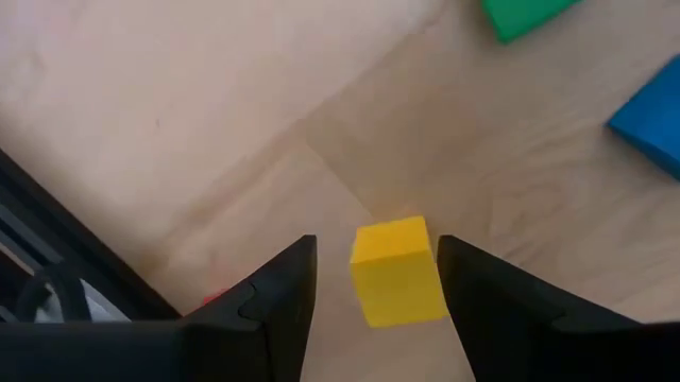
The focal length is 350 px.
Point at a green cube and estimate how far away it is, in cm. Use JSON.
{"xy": [517, 16], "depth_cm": 9.8}
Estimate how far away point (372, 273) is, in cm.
12.0
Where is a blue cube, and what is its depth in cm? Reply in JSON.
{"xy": [645, 122], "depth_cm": 11.2}
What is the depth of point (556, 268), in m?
0.145
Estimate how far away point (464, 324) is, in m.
0.084
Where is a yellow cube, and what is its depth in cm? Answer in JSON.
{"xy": [395, 276], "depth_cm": 11.9}
